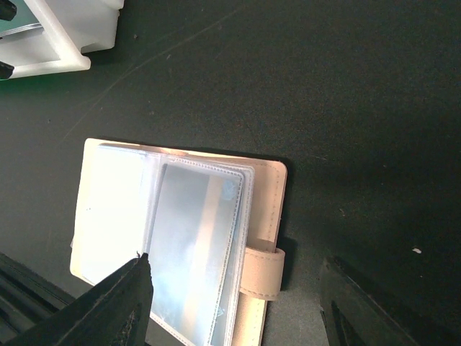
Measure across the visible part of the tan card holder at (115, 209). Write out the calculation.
Real span ≈ 10.2 cm
Opposite edges: (168, 331), (190, 150)
Span in pixels = √((190 − 168)² + (331 − 150)²) = 182 px
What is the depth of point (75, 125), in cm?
23.3
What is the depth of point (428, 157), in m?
0.108
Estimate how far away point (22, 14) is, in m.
0.171
